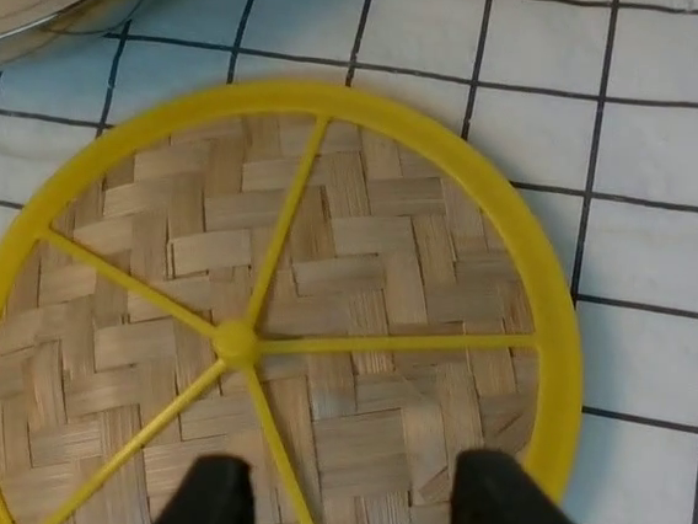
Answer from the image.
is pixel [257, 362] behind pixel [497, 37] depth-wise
nope
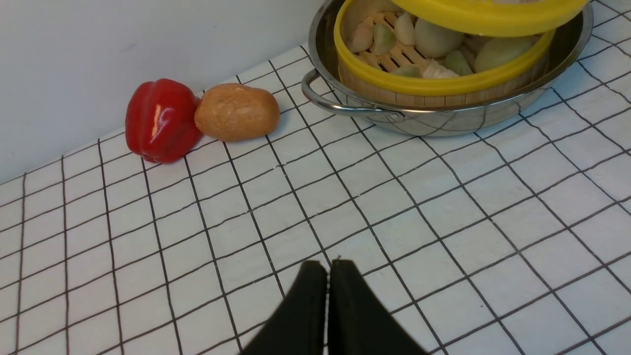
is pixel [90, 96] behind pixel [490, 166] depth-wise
yep
